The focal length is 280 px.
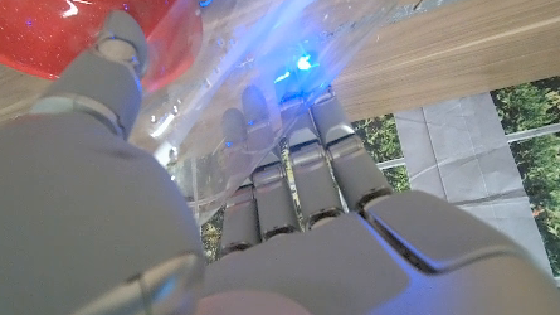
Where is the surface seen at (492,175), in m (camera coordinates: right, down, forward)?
(0.334, 0.027, 0.457)

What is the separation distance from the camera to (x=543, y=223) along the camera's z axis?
1.380 ft

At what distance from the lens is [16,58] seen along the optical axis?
0.675 feet

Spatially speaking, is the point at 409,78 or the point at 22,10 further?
the point at 409,78

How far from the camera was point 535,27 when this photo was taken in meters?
0.34

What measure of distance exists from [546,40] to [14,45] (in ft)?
1.81

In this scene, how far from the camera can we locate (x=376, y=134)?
1.760 feet

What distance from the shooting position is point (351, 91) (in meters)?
0.43

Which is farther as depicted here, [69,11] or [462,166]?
[462,166]

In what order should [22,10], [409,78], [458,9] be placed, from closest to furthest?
[22,10] < [458,9] < [409,78]

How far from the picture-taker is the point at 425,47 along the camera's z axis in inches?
13.70

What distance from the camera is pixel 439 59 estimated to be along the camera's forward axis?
1.242ft

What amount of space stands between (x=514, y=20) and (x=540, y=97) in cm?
21.1

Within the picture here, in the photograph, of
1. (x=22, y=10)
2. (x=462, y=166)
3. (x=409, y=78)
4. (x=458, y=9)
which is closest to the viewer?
(x=22, y=10)

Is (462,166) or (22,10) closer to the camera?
(22,10)

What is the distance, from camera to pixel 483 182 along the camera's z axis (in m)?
0.46

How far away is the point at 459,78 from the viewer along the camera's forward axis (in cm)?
43.2

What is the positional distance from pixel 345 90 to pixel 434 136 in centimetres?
19.3

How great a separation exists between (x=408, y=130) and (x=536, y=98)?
0.18 metres

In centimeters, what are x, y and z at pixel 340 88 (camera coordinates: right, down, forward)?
(8.8, -9.2, 42.3)

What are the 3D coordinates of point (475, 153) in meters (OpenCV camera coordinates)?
(0.317, -0.006, 0.473)

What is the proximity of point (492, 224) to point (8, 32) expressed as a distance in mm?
603

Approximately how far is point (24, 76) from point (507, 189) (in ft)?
2.20
